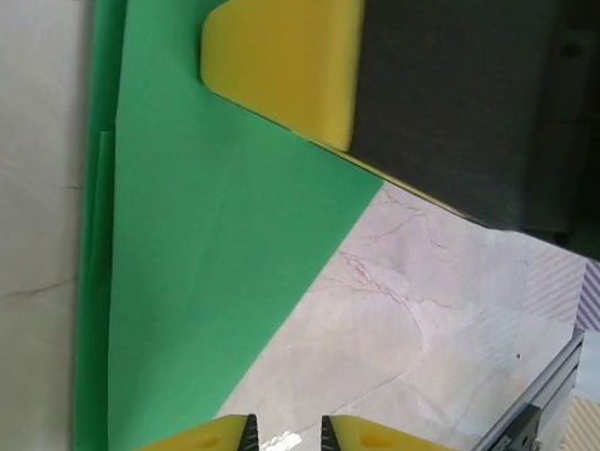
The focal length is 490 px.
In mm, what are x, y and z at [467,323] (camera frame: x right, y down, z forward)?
(91, 54, 267)

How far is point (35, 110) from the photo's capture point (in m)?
0.083

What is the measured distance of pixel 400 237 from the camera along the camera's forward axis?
0.191 meters

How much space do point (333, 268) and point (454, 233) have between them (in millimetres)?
96

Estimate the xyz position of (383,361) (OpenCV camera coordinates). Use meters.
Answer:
(0.034, 0.055, 0.198)

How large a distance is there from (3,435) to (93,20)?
0.077 m

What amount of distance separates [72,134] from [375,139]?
5.4 centimetres

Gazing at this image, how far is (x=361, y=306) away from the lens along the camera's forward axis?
176mm

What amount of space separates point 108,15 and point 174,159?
2.9 centimetres

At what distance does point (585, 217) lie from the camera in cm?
9.5

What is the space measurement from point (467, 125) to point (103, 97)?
2.57 inches

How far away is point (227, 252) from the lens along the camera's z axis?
0.395 ft

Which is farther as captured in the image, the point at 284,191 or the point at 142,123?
the point at 284,191

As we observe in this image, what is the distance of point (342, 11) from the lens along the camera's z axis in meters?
0.080

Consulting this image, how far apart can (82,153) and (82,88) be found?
12 mm

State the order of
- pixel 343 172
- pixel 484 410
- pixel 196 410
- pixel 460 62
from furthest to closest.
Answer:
pixel 484 410 > pixel 343 172 > pixel 196 410 > pixel 460 62

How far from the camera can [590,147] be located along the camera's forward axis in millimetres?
93

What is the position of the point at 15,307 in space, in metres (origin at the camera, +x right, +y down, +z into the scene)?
(-0.050, 0.014, 0.084)

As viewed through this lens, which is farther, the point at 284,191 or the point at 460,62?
the point at 284,191

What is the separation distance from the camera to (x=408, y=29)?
0.080 m

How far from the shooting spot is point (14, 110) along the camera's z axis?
0.262 ft

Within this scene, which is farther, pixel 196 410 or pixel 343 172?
pixel 343 172

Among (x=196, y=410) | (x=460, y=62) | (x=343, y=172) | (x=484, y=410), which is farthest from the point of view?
(x=484, y=410)
